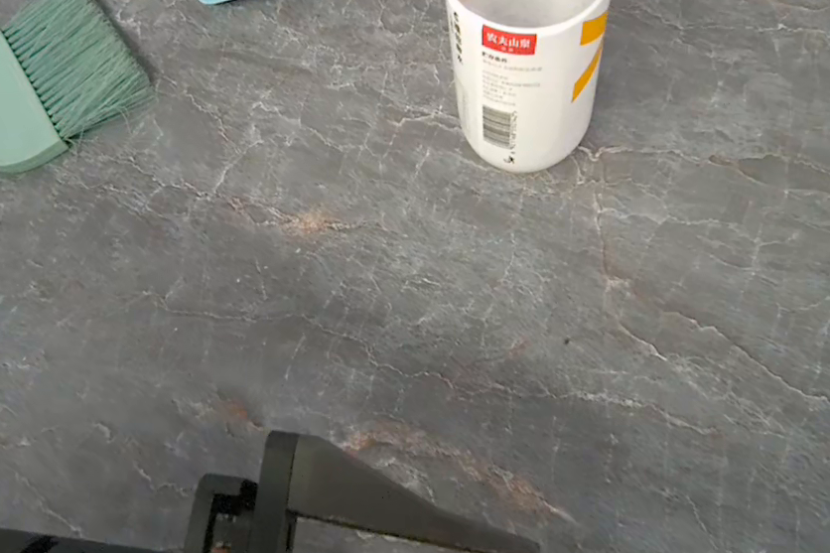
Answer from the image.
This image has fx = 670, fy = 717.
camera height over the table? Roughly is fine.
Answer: The camera is at 12 inches.
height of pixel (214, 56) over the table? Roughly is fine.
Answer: It's 0 inches up.
